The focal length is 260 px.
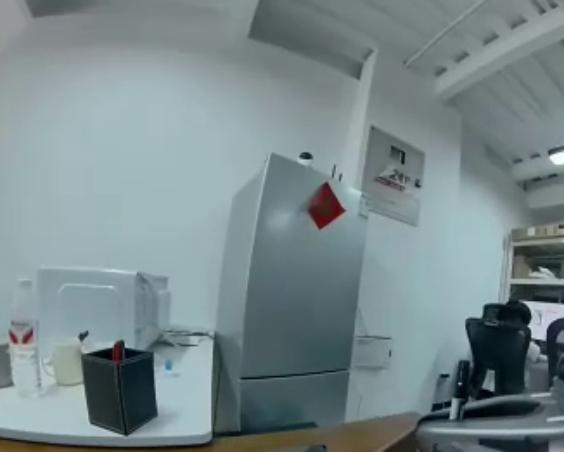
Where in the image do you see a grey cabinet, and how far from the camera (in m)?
(281,297), 0.946 m

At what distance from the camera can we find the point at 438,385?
142.1 cm

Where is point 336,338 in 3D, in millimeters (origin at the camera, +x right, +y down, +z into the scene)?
(210, 461, 1005)

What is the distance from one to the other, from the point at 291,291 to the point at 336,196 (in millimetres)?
432

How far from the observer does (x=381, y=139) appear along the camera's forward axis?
163.2cm

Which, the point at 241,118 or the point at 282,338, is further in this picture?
the point at 241,118

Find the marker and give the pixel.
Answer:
[459, 381]

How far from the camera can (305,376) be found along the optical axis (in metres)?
0.922

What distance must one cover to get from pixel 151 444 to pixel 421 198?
181.5 centimetres

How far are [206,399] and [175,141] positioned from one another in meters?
1.401

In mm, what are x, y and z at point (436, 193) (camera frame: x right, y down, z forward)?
(1051, -291, 1677)

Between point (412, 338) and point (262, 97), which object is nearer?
point (412, 338)

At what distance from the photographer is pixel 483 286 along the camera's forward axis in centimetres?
190.6

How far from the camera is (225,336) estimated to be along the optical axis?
1.100 meters

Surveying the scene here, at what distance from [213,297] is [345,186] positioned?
2.870ft

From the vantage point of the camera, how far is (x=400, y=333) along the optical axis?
1417mm

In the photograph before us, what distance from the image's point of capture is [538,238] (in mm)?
1691

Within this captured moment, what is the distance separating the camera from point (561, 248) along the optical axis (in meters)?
1.590

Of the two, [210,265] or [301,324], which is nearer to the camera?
[301,324]
